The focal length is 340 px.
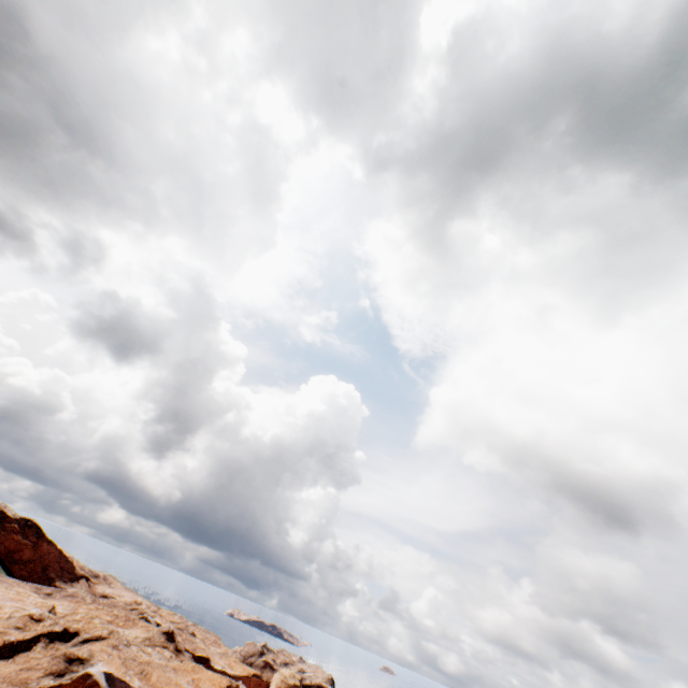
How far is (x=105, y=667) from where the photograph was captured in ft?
109

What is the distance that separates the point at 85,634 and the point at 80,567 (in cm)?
4383

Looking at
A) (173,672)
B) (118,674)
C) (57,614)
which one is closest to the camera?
(118,674)

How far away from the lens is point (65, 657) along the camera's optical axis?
3234cm

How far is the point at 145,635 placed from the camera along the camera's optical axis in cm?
5375

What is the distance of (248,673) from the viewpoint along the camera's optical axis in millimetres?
65625

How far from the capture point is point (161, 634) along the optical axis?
54.7m

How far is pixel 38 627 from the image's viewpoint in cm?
3791

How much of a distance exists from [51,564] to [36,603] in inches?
1094

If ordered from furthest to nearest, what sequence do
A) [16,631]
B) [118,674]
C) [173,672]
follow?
[173,672], [16,631], [118,674]

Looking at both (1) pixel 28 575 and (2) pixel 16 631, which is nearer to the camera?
(2) pixel 16 631

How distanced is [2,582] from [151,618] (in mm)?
25662

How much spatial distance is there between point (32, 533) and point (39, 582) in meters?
8.41

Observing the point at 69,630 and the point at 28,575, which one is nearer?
the point at 69,630

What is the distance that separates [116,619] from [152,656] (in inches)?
675

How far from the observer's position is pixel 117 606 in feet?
195

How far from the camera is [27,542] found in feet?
207

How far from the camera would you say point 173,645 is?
5441 centimetres

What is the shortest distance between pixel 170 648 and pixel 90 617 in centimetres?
1707

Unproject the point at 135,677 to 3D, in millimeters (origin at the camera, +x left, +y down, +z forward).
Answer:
(21334, 34234, 35281)

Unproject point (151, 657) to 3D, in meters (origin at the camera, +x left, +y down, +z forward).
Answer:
(24.65, 40.02, 43.94)

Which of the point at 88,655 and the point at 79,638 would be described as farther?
the point at 79,638

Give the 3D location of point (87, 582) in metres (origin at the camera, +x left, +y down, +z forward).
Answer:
(54.13, 50.27, 72.62)
